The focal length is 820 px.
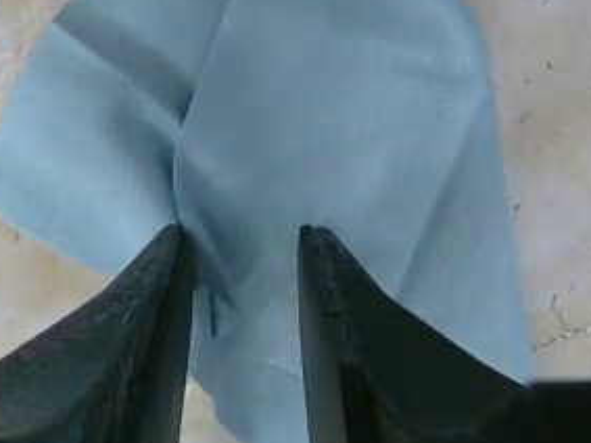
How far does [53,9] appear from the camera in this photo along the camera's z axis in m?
0.14

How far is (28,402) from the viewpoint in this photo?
0.07m

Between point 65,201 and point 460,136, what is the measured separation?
7.5 centimetres

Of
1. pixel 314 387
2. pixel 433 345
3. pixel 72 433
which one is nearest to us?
pixel 72 433

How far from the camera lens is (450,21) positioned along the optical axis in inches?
5.88

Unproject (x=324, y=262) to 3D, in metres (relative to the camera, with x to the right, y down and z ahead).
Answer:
(0.004, 0.006, 0.124)

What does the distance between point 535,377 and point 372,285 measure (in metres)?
0.07

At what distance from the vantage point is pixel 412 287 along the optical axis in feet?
0.54

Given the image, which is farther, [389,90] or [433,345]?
[389,90]

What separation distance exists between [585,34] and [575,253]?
0.04 metres

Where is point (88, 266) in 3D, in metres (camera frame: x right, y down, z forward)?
(-0.039, 0.008, 0.157)

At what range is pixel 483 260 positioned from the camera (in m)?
0.16

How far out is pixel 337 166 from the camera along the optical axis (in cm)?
15.5

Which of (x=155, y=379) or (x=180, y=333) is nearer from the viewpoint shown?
(x=155, y=379)

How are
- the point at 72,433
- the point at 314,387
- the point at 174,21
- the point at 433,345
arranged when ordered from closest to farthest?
the point at 72,433 < the point at 433,345 < the point at 314,387 < the point at 174,21

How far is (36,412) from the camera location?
7.1 centimetres

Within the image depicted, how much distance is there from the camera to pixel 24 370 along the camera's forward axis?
84mm

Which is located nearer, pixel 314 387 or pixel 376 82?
pixel 314 387

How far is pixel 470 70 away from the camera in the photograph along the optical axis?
15.3 cm

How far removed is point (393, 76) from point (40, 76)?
65 millimetres

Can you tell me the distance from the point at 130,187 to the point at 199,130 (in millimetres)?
16

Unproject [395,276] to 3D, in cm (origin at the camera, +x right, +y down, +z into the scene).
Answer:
(2.0, 1.0, 16.3)

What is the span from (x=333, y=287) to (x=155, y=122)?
5.4cm
